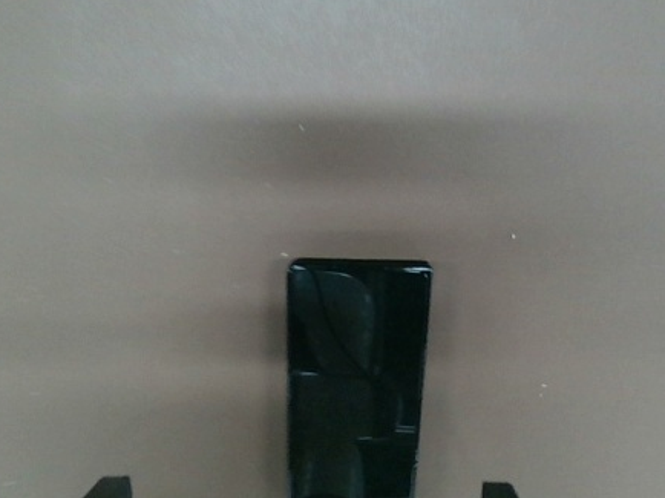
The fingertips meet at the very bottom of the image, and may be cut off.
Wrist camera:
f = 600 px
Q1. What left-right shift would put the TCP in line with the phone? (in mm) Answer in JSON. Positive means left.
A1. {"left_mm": -16}

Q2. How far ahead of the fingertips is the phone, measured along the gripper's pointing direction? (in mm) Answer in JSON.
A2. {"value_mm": 143}

